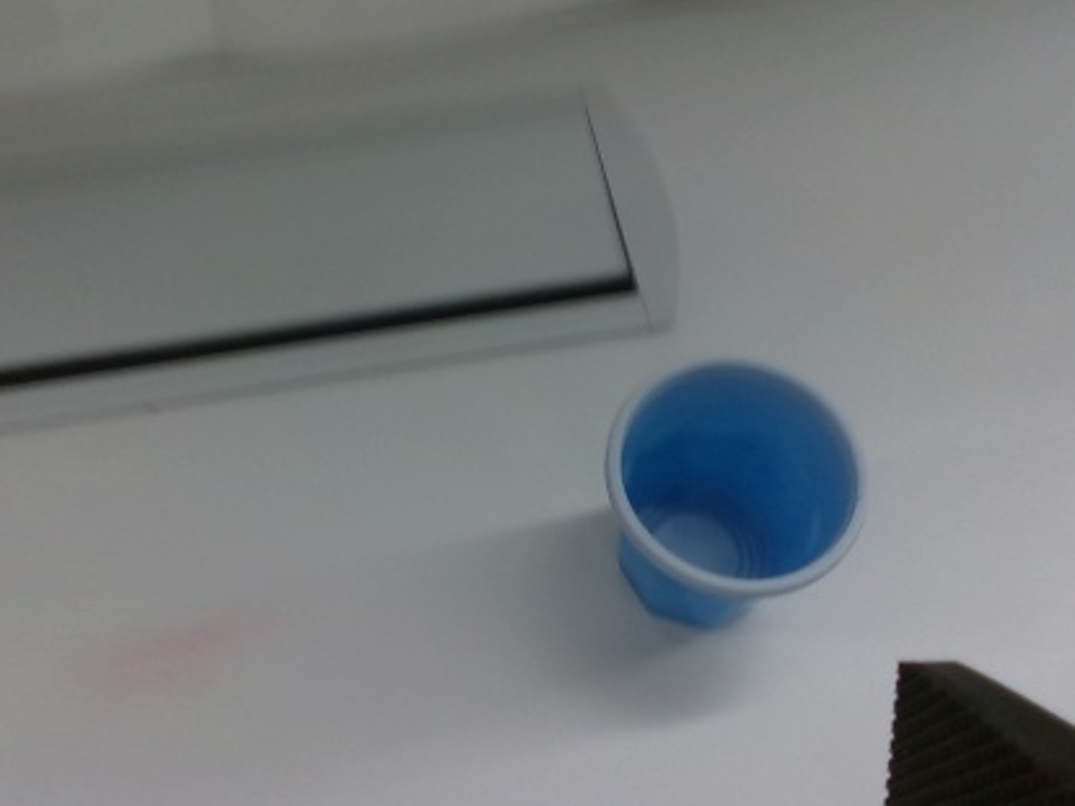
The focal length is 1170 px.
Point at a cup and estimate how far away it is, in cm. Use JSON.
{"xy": [734, 496], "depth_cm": 38.7}
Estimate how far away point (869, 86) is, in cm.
48.9
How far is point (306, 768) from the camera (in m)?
0.368
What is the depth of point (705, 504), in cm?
39.5
